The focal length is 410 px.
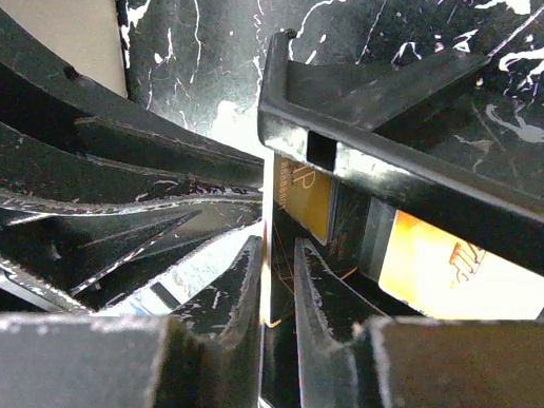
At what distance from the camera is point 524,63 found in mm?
117

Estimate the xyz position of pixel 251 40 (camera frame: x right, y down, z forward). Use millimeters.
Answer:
(-9, -72, 181)

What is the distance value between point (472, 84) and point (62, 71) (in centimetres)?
12.1

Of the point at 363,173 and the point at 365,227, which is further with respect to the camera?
the point at 365,227

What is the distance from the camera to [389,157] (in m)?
0.08

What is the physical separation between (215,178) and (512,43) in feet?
0.36

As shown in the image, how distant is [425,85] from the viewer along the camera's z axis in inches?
4.12

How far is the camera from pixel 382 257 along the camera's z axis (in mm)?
166

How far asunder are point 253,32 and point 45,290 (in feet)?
0.42

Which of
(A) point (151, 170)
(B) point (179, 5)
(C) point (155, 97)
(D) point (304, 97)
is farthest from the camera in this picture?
(C) point (155, 97)

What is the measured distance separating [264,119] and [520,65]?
0.08 m

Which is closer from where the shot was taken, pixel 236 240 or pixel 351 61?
pixel 351 61

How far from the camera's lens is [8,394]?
3.2cm

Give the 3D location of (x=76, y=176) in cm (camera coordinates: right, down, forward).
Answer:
(-5.1, -0.7, 10.8)

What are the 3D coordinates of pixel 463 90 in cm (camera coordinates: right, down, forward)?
(5.4, -3.2, 11.4)

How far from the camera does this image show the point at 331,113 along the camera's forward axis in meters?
0.09

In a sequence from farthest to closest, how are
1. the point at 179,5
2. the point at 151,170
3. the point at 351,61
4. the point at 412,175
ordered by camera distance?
the point at 179,5
the point at 351,61
the point at 151,170
the point at 412,175

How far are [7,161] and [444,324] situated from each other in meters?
0.09

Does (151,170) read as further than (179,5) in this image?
No

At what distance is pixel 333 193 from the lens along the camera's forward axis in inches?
5.47

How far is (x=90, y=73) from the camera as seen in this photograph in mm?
239

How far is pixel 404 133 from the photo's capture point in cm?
9.4
